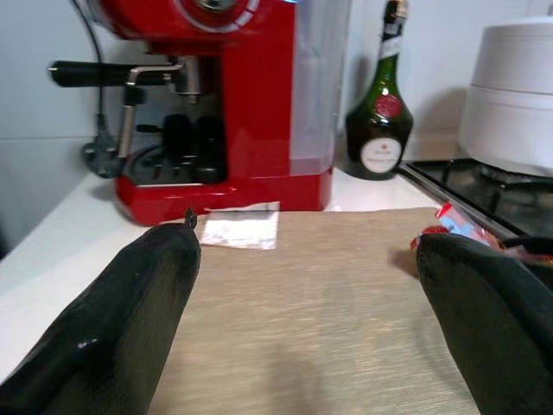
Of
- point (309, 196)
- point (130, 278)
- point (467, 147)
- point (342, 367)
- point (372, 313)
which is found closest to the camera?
point (130, 278)

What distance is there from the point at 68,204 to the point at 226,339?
30.4 centimetres

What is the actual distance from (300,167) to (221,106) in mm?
104

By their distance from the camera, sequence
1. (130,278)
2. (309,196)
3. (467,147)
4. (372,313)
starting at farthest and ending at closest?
(467,147) → (309,196) → (372,313) → (130,278)

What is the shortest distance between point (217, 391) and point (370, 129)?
1.324 ft

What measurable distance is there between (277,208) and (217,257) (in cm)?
9.8

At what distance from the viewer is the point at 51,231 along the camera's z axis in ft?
1.204

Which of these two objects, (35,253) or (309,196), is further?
(309,196)

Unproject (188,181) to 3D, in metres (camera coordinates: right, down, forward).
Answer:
(-0.100, -0.030, 0.392)

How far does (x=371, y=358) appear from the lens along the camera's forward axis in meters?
0.224

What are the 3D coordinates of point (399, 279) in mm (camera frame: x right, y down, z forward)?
(103, 60, 301)

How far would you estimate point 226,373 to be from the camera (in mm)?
211

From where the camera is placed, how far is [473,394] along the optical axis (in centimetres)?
7.8

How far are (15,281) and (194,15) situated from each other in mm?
269

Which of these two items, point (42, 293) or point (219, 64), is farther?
point (219, 64)

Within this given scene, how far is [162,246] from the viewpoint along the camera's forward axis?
0.079 metres

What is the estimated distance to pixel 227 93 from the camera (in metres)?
0.343

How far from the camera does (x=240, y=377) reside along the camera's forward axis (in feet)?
0.687

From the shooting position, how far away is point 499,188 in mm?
453

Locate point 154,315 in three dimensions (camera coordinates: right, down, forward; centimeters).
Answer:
(-2.5, 2.1, 7.1)

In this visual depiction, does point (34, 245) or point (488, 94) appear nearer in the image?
point (34, 245)

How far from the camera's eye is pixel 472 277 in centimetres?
7.5

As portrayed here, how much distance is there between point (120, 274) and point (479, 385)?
0.078 metres
